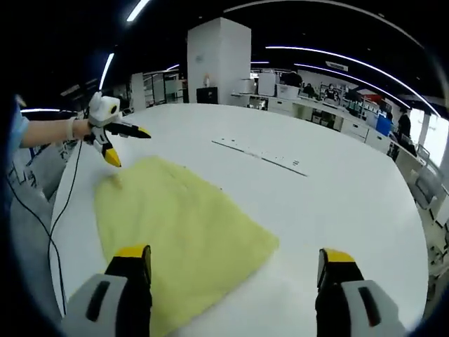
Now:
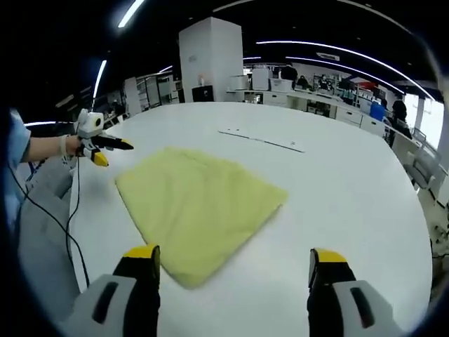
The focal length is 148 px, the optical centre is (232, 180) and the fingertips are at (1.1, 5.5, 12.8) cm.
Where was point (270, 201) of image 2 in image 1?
[258, 248]
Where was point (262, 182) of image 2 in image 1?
[249, 222]
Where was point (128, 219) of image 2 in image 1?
[96, 236]
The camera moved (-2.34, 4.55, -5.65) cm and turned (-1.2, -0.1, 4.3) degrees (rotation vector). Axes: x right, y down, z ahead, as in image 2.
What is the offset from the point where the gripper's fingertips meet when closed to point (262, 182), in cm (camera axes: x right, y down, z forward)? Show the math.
Match in image 1: (249, 222)
Lens distortion: small
With the camera's turn undone = (249, 222) rotated by (1.2, 0.1, -4.3) degrees = (252, 217)
Parallax in y = 217 - 182 = 35 px
Pixels from centre = 217 - 180 = 37 px
Depth = (focal length * move down - pixels from centre * move ahead) / parallax = (148 * 4.55 - 37 * (-5.65)) / 35 = (673.4 - (-209.05)) / 35 = 882.45 / 35 = 25.2 cm
Right of the camera ~ 5.1 cm
Down from the camera ~ 0.5 cm
Offset = (right, down, depth) - fingertips = (5.1, 0.5, 25.2) - (1.1, 5.5, 12.8) = (4.0, -5.0, 12.4) cm
Would the fingertips close on that exact spot? no
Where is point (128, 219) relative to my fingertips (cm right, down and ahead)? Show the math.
Match in image 1: (96, 236)
Lens distortion: too large to triangulate
Depth ~ 21.0 cm
Right of the camera ~ -18.7 cm
Down from the camera ~ 7.0 cm
Offset = (right, down, depth) - fingertips = (-18.7, 7.0, 21.0) - (1.1, 5.5, 12.8) = (-19.8, 1.5, 8.2) cm
Would the fingertips close on that exact spot? no
